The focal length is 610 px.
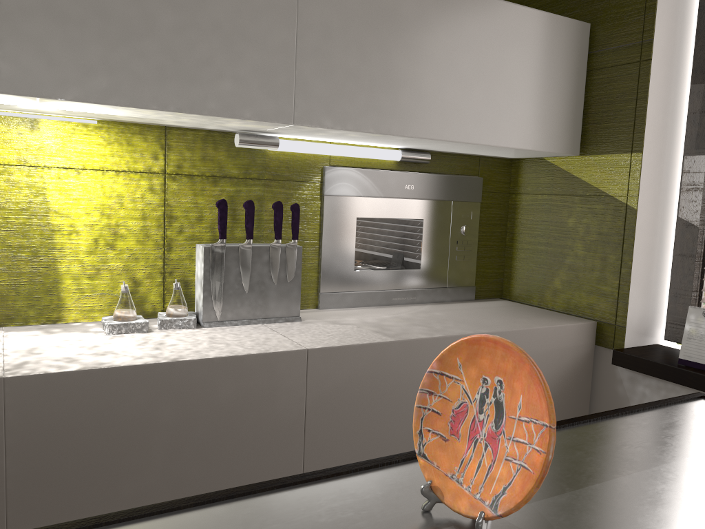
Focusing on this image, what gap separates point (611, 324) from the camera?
6.54 ft

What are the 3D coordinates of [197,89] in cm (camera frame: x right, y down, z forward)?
(-36, -41, 141)

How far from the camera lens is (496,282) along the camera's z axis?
7.86 feet

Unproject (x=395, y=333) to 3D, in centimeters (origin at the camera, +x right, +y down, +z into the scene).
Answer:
(12, 19, 171)

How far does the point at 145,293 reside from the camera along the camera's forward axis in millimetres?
1734

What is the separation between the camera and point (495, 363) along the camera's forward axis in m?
0.62

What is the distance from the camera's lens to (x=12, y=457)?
1193mm

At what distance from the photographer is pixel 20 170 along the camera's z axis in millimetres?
1544

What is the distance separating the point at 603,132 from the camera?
2.00 metres

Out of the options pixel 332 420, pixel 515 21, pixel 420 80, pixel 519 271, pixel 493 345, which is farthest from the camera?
pixel 519 271

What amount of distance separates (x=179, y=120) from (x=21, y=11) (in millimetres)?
419

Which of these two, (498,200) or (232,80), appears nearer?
(232,80)

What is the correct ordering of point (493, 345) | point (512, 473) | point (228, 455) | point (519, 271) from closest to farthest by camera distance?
point (512, 473) → point (493, 345) → point (228, 455) → point (519, 271)

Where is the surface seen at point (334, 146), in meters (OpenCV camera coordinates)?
(-0.06, -0.38, 1.94)

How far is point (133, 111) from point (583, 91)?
1.44 m

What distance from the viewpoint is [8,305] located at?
157cm

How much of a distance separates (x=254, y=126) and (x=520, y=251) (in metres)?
1.19

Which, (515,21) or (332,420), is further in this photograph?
(515,21)

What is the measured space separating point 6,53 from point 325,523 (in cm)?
113

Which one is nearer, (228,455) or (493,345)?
(493,345)

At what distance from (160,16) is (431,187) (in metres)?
1.11

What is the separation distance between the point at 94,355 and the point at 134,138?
634mm

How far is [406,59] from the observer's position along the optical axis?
5.52ft
